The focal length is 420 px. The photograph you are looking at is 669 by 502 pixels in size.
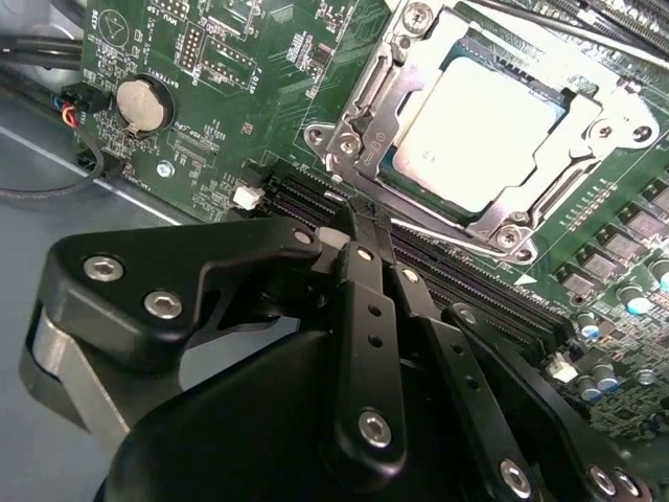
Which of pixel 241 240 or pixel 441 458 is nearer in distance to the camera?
pixel 441 458

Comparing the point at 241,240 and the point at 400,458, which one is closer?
the point at 400,458

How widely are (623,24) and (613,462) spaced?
11.7 centimetres

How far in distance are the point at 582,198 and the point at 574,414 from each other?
85 millimetres

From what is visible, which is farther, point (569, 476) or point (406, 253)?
point (406, 253)

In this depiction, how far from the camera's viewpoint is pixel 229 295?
0.09 m

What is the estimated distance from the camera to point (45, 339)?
7.0cm

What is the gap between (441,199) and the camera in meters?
0.16

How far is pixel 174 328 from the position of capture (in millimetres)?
67

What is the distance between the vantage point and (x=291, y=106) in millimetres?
153

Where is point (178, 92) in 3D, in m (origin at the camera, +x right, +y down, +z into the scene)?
(-0.060, -0.061, 0.160)

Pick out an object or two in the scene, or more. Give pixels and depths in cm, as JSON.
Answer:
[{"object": "round coin cell battery", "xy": [142, 104], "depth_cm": 15.8}, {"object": "green motherboard", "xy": [241, 64], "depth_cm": 14.9}, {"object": "cpu cover", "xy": [559, 178], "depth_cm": 14.1}]

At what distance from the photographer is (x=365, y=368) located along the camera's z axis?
7.4 cm

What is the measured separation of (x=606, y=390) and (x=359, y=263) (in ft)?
0.51

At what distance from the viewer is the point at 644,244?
0.15 metres

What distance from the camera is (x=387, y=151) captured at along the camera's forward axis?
0.15 m

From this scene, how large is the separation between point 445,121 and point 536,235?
2.36 inches

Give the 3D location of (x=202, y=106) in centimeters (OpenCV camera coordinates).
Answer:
(-5.1, -5.5, 16.0)
